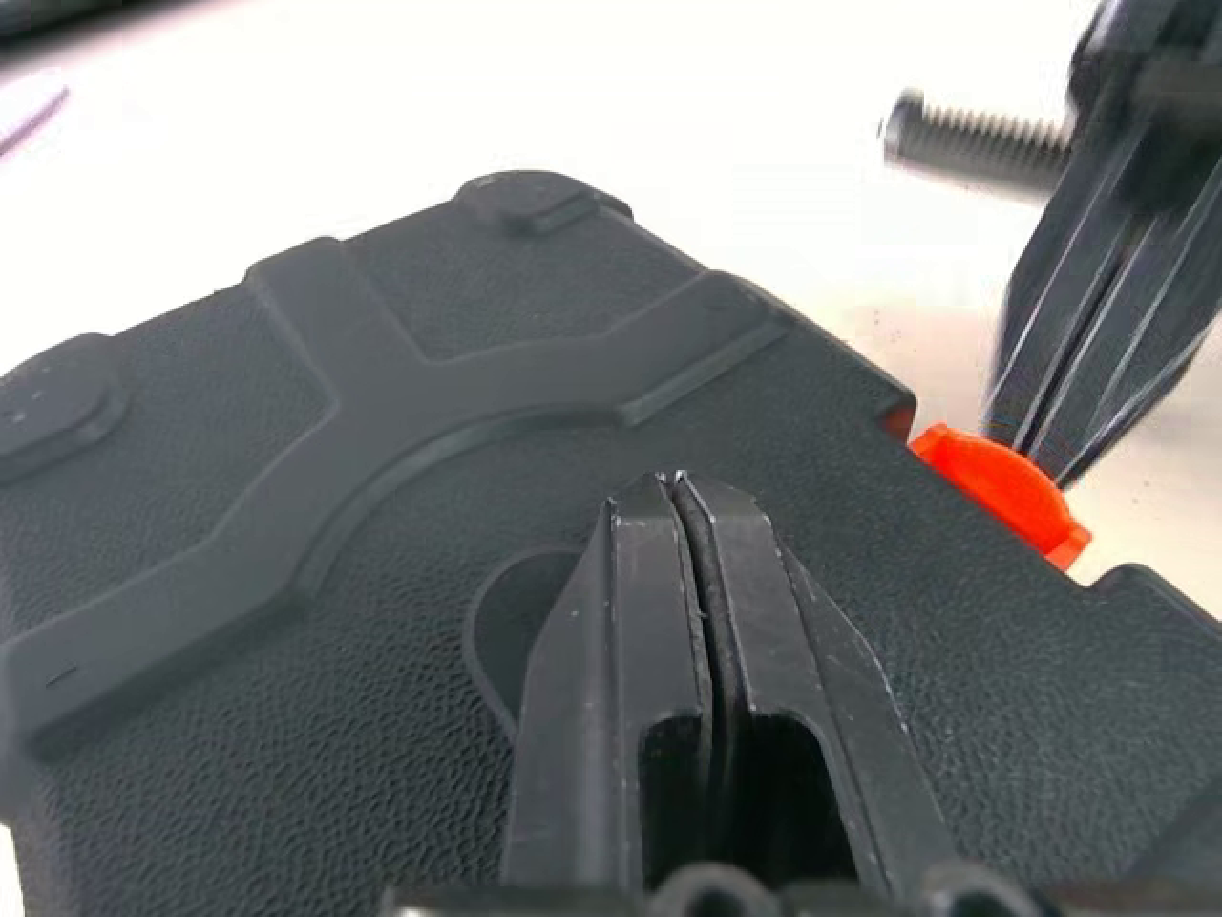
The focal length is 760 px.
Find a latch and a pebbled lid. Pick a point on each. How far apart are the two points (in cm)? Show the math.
Latch: at (1003, 495), depth ≈ 11.4 cm
Pebbled lid: at (287, 629), depth ≈ 10.1 cm
Offset across the image ≈ 10.5 cm
Depth offset = 11.4 - 10.1 = 1.3 cm
Total distance = √(offset across the image² + depth offset²) = √(10.5² + 1.3²) = 10.6 cm
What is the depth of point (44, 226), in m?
0.249
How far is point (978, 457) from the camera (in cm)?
11.6
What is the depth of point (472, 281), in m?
0.151
